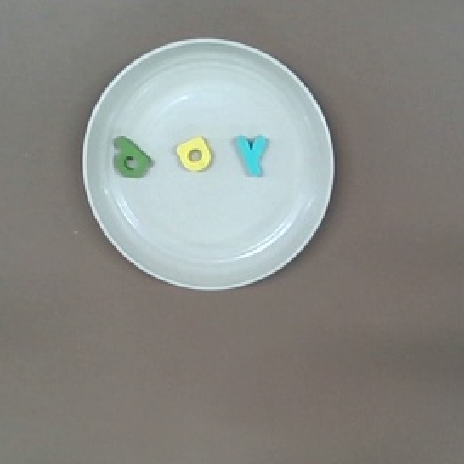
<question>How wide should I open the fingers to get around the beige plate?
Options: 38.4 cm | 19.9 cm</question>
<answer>19.9 cm</answer>
